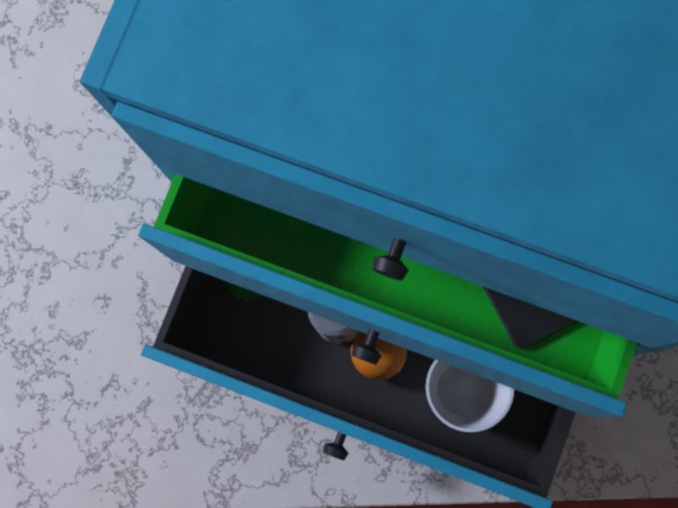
The image puts the cup at pixel (466, 398) at a depth of 43.7 inches.
A string stretched from the cup at pixel (466, 398) to the spot at pixel (333, 241) would measure 10.3 inches.
Between the spot at pixel (257, 34) and the spot at pixel (213, 353), the distance is 21.2 inches.
As the crow flies, the spot at pixel (236, 396) to the spot at pixel (514, 505) is 34.9 inches.
